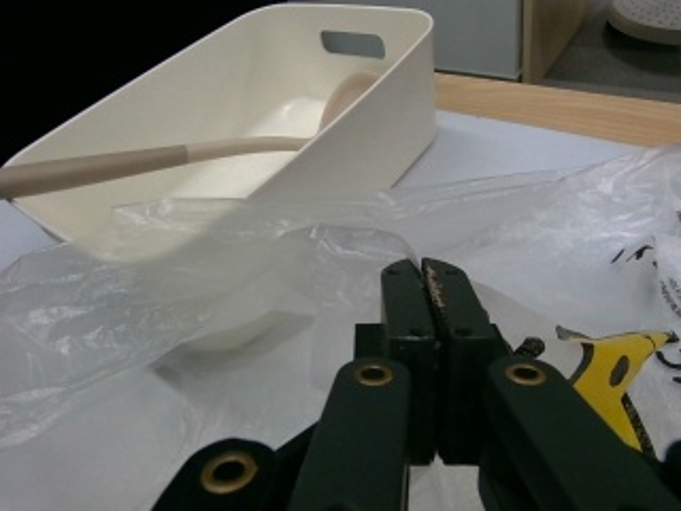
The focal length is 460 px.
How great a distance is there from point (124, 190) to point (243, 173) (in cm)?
9.5

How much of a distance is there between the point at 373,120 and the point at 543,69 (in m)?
1.466

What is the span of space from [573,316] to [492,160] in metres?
0.148

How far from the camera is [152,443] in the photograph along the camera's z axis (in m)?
0.257

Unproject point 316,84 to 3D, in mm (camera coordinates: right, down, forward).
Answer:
(-23, -166, 449)

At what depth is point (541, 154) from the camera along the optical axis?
33.6 centimetres

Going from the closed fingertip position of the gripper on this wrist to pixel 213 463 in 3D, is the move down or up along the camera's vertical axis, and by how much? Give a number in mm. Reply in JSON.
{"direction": "down", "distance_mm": 18}

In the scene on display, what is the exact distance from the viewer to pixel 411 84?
30.5cm

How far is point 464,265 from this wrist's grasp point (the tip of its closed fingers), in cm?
17.7

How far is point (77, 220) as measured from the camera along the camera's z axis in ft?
1.163

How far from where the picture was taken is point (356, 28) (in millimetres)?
378

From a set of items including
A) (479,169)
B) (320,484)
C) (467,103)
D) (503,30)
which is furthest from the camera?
(503,30)

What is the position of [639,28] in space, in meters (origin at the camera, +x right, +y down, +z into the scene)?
(0.962, -0.730, 1.408)

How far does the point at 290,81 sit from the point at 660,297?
1.215 feet

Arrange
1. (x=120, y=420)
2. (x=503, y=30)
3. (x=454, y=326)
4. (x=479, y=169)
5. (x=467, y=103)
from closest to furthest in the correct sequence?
1. (x=454, y=326)
2. (x=120, y=420)
3. (x=479, y=169)
4. (x=467, y=103)
5. (x=503, y=30)

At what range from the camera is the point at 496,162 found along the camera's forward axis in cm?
34.2

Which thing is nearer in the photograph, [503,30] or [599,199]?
[599,199]

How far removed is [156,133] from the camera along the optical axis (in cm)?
39.2

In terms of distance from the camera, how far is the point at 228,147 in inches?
13.14

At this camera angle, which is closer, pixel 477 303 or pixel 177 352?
pixel 477 303

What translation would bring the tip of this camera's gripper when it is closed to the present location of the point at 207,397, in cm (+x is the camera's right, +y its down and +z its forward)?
(-9.2, 7.4, 15.7)

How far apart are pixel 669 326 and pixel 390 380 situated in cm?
22.3

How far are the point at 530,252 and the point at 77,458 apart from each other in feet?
0.933

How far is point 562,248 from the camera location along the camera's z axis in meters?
0.271

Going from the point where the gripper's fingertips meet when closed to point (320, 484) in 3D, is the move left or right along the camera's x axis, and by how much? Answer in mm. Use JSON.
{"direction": "left", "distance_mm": 19}

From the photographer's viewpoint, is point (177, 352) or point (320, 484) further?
point (177, 352)

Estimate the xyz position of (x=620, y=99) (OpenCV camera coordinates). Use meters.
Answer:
(0.247, -0.138, 0.389)
